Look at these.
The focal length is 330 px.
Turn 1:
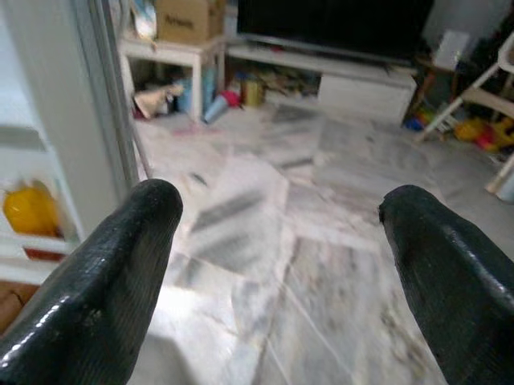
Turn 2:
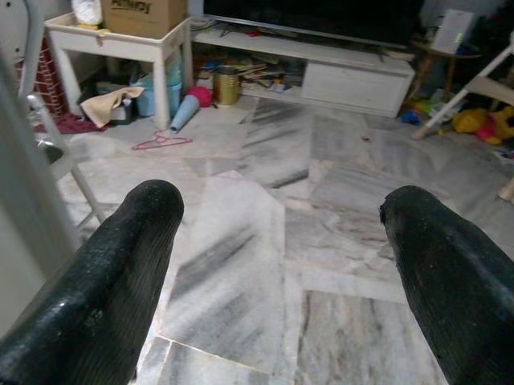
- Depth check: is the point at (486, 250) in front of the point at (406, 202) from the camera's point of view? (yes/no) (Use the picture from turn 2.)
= yes
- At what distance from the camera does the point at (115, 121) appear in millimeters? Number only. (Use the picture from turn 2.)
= 1523
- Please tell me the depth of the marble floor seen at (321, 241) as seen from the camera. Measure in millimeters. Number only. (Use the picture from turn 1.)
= 1208
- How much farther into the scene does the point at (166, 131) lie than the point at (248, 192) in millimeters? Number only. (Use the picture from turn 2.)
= 252
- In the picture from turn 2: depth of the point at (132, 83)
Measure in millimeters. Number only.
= 1504
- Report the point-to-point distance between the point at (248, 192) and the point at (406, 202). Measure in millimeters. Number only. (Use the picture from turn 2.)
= 1190
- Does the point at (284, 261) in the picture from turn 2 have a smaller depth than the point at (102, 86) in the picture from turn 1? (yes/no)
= no
